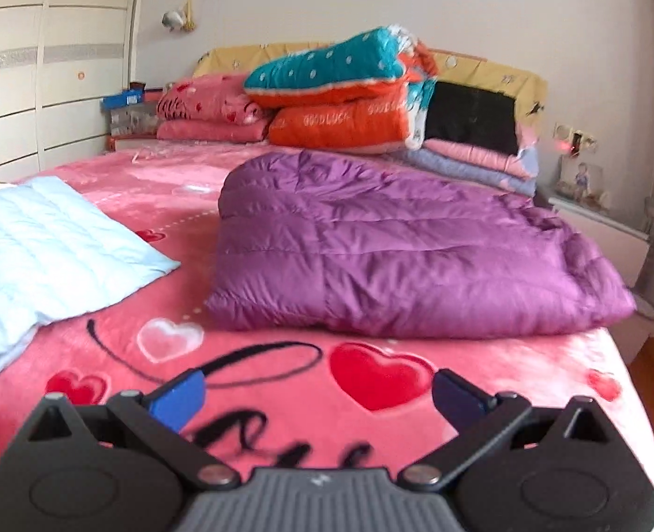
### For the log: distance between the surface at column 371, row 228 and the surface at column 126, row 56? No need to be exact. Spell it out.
Two hundred sixty-eight centimetres

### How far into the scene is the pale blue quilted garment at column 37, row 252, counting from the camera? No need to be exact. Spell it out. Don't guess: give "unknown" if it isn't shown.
Twenty-two centimetres

